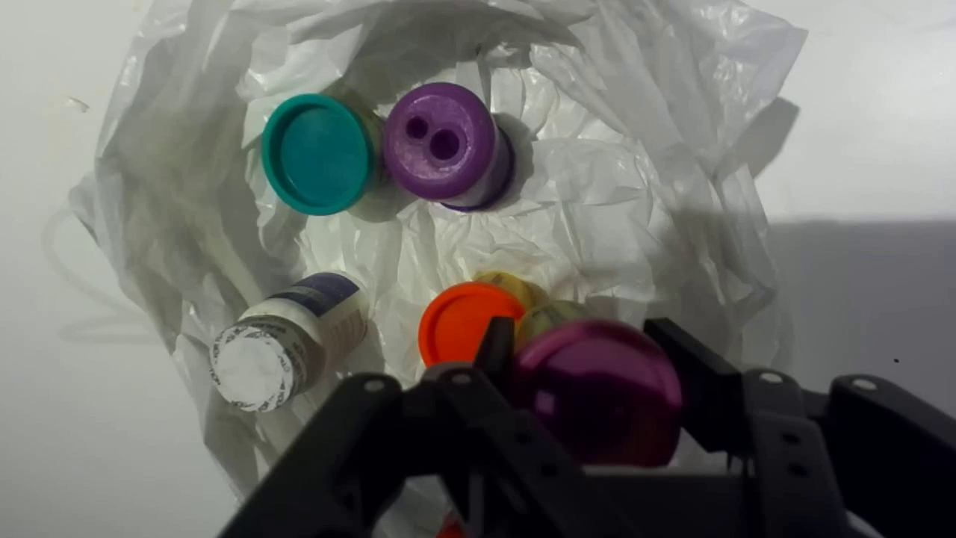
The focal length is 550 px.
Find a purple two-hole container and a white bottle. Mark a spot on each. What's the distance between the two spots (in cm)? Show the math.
Purple two-hole container: at (449, 152), depth ≈ 21.2 cm
White bottle: at (303, 327), depth ≈ 24.1 cm
Difference across the image ≈ 9.7 cm
Depth difference = 24.1 - 21.2 = 2.9 cm
Distance = sqrt(difference across the image^2 + depth difference^2) = sqrt(9.7^2 + 2.9^2) = 10.1 cm
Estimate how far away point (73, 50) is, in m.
0.317
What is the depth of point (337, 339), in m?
0.261
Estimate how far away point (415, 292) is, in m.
0.288
